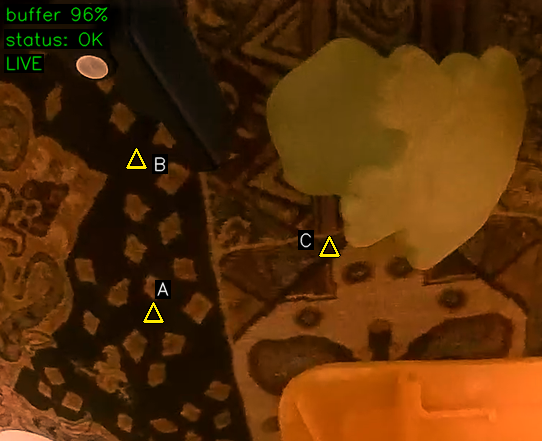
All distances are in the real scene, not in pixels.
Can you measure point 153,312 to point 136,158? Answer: about 2.1 in
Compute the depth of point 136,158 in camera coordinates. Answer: about 5.7 in
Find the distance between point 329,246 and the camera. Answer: about 5.6 in
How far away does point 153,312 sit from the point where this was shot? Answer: about 6.4 in
